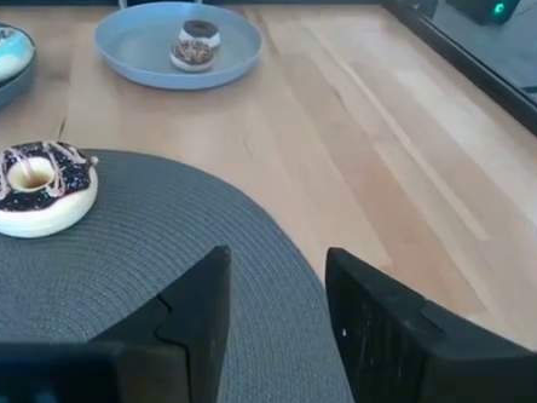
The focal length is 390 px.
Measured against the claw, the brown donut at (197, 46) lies left.
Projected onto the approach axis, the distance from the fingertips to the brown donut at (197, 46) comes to 0.373 metres.
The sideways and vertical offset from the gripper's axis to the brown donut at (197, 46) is 0.064 metres to the left and 0.071 metres up.
